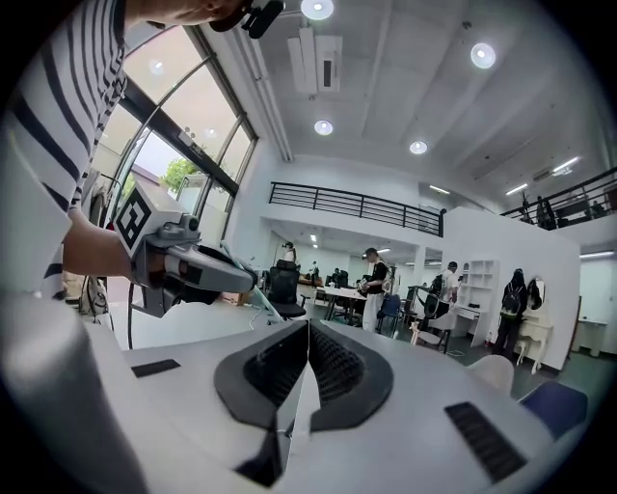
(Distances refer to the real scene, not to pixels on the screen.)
I'd like to know the distance between the spot at pixel [216, 210] and the spot at pixel [204, 230]. No need to be exact. Don't use digits. Fifty-five centimetres.
Camera-to-spot at pixel [405, 210] range? No need to be exact. Don't use digits. Four hundred thirty-one centimetres.
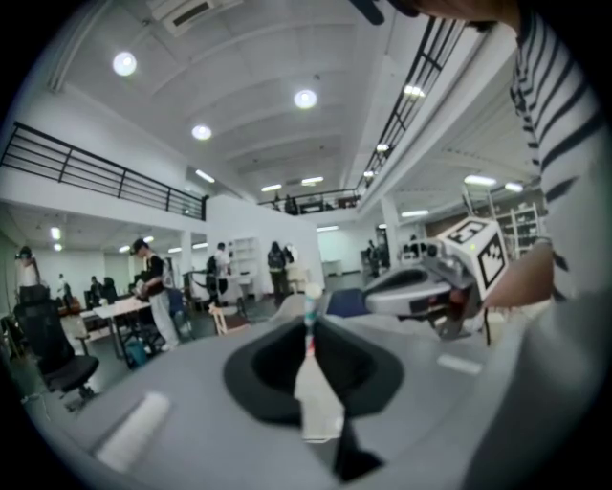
I'd like to know the distance between the spot at pixel [370, 238] and the spot at pixel [308, 232]. No need to be exact. Don't use digits. Three hundred thirty centimetres.
Camera-to-spot at pixel [261, 263] range? No need to be exact. Don't use digits. Four hundred thirty-one centimetres.
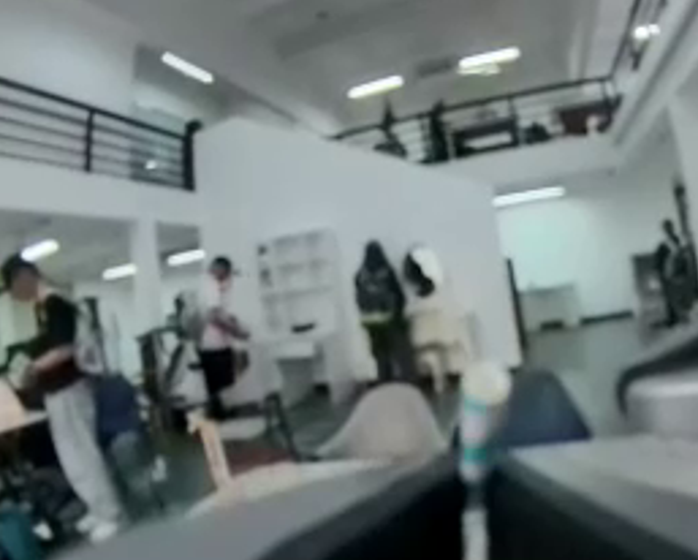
I'd like to know the distance between the spot at pixel [541, 313] and the spot at pixel [414, 316]. No need to be exact. Don't use digits. Two hundred sixty-five centimetres.
Camera-to-spot at pixel [541, 313] range? No need to be exact. Don't use digits. Five hundred sixty-three centimetres.
